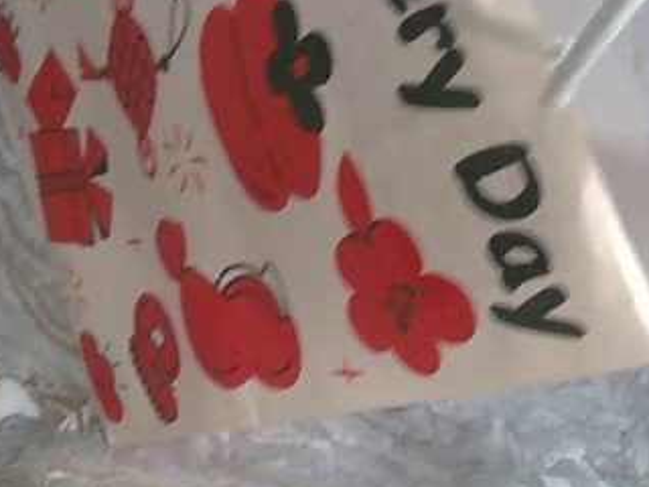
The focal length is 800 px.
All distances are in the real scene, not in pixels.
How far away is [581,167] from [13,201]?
0.27 metres

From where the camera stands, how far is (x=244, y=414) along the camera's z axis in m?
0.26

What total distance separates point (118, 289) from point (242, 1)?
0.467 ft

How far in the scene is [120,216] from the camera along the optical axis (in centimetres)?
29.4

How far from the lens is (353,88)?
18.2cm

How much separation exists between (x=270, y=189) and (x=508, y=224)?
0.249ft

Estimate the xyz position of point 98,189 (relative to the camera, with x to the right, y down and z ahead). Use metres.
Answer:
(-0.086, -0.020, 0.301)

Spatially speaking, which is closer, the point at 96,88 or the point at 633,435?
the point at 96,88

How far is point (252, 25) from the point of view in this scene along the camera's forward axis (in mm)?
205

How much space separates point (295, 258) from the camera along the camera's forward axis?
218mm

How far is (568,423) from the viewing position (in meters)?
0.55

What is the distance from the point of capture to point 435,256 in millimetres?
180

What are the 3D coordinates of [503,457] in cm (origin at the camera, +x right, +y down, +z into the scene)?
(11.3, 13.5, 49.6)

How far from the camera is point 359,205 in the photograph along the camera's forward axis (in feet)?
0.63

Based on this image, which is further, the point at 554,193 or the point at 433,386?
the point at 433,386

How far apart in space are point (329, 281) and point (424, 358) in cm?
3.4

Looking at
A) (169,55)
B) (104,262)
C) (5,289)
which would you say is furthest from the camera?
(5,289)

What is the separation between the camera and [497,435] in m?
0.50

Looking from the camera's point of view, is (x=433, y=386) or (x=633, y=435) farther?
(x=633, y=435)

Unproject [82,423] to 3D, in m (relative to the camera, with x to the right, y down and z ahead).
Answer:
(-0.107, 0.079, 0.340)

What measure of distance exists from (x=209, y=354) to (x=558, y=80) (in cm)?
15.7

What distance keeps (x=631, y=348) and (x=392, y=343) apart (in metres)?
0.06

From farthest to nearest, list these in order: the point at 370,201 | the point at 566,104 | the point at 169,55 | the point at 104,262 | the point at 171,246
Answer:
the point at 104,262
the point at 171,246
the point at 169,55
the point at 370,201
the point at 566,104
